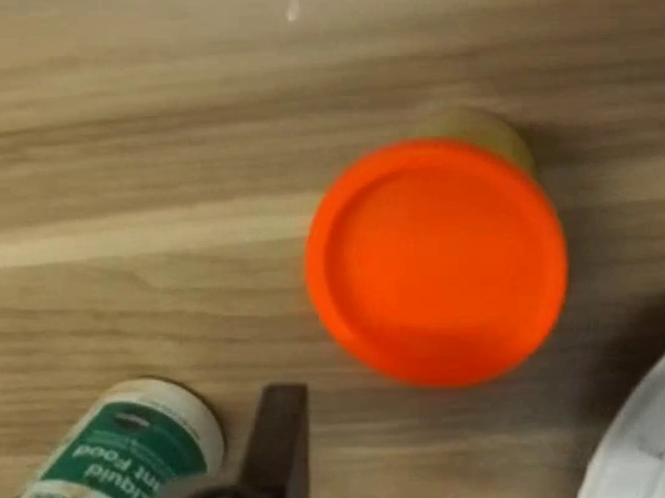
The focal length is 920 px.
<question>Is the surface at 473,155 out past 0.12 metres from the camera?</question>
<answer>yes</answer>
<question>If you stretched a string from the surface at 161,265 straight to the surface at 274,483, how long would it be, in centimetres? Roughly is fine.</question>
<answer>14</answer>
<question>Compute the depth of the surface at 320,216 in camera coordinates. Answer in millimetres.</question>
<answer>177</answer>
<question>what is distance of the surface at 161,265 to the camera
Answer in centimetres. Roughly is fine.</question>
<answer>25</answer>
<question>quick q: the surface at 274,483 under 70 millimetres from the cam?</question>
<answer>no</answer>
